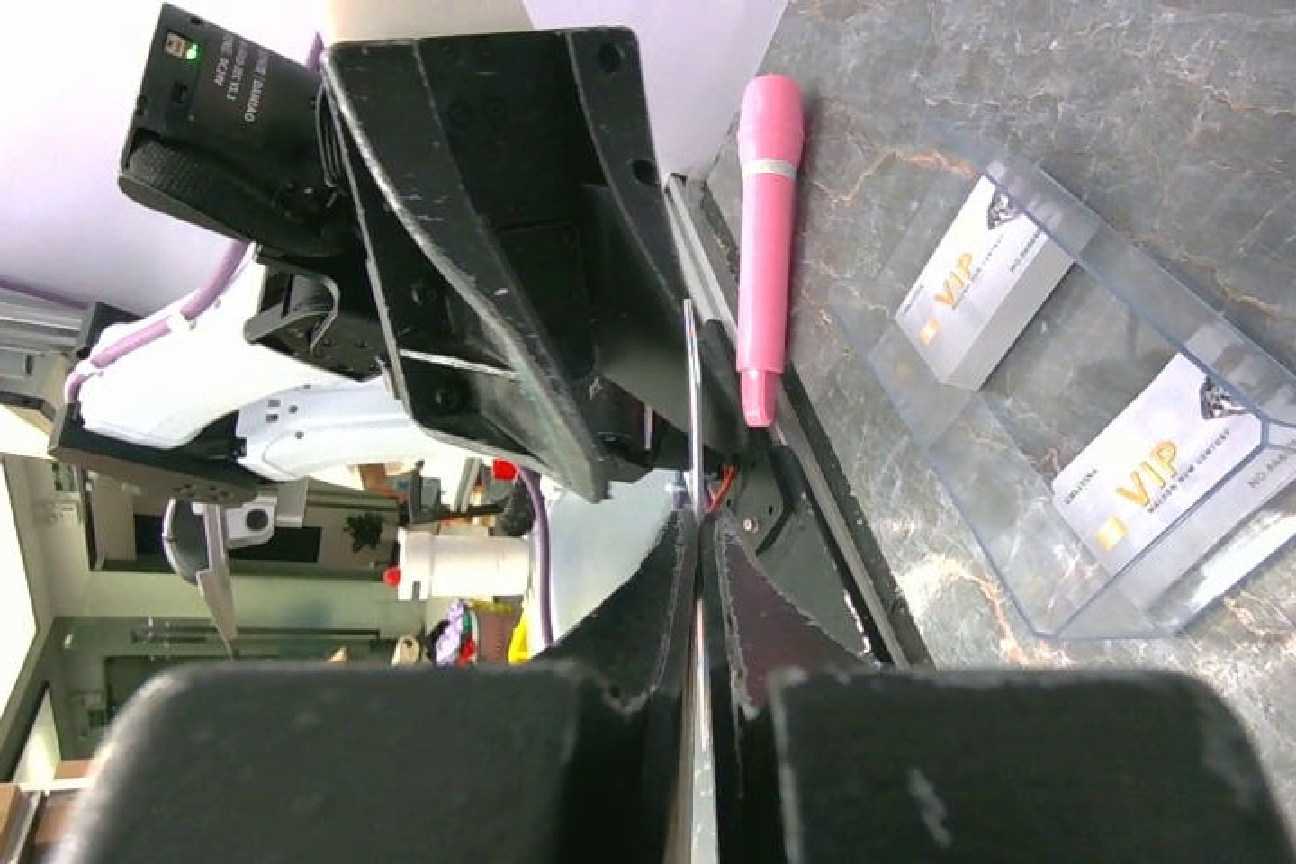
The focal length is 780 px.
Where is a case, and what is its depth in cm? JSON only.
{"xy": [1140, 458], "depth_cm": 28.0}
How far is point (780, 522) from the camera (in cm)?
49.3
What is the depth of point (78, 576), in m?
4.736
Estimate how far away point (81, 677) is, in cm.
448.6
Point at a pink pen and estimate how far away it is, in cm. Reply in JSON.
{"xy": [773, 103], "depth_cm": 51.9}
